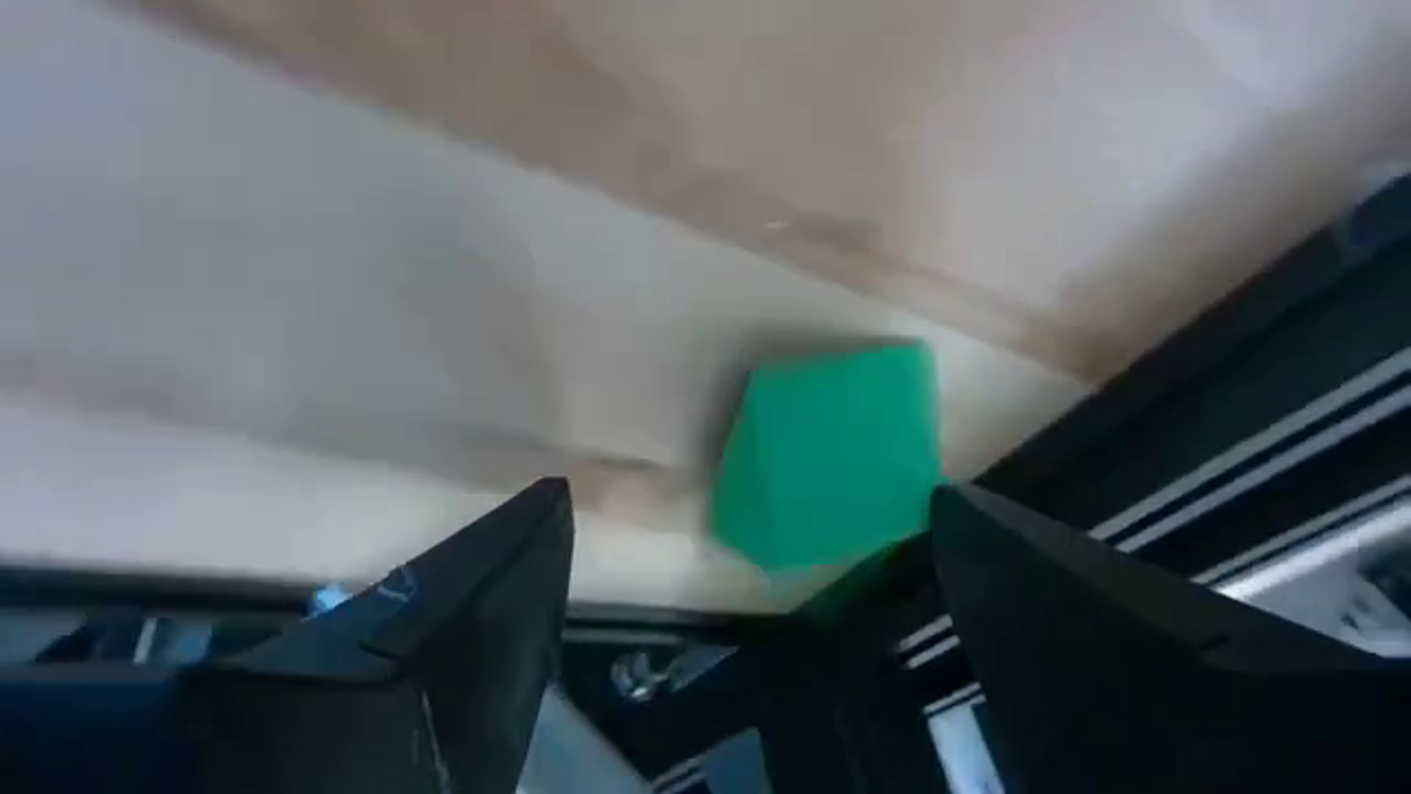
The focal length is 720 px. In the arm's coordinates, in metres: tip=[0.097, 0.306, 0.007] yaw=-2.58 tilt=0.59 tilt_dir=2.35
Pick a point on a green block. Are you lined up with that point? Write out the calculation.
Green block: pixel (830, 464)
Spot straight below the gripper: (765, 476)
Error right in the image ≈ 0.011 m
Error up in the image ≈ 0.000 m
Image right, in the arm's axes = (cos(yaw), sin(yaw)) = (cos(-2.58), sin(-2.58)) = (-0.846, -0.533)
Image up, in the arm's axes = (-sin(yaw), cos(yaw)) = (0.533, -0.846)
Move = error right × image right + error up × image up = 0.011 × (-0.846, -0.533) + 0.000 × (0.533, -0.846) = (-0.009, -0.006) m
Goal = tip + move = (0.097, 0.306) + (-0.009, -0.006) = (0.088, 0.300) m
Length of the move = √((-0.009)² + (-0.006)²) = 0.011 m
Lined up (within 0.02 m)? 0.011 < 0.02, so yes
